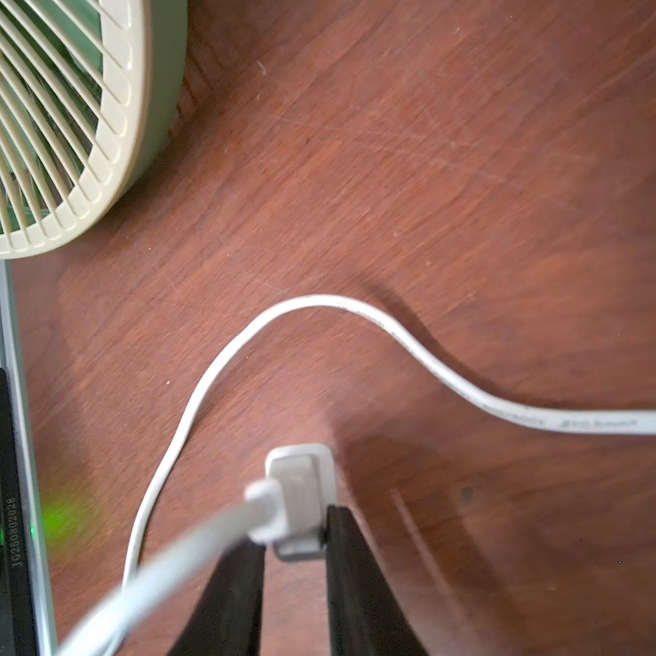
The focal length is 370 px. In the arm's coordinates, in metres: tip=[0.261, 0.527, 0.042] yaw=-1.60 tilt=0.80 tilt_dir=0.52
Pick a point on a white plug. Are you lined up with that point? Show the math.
White plug: at (299, 499)
Going straight down, the gripper lands at: (306, 536)
Offset right in the picture ≈ 0.005 m
Offset up in the picture ≈ 0.011 m
Picture right, in the arm's axes = (cos(yaw), sin(yaw)) = (cos(-1.60), sin(-1.60)) = (-0.029, -1.000)
Picture up, in the arm's axes = (-sin(yaw), cos(yaw)) = (1.000, -0.029)
Move = offset right × picture right + offset up × picture up = 0.005 × (-0.029, -1.000) + 0.011 × (1.000, -0.029) = (0.011, -0.005) m
New position = tip + move = (0.261, 0.527) + (0.011, -0.005) = (0.272, 0.522) m
Distance to move = √(0.011² + (-0.005)²) = 0.012 m
Lined up (within 0.02 m)? 0.012 < 0.02, so yes
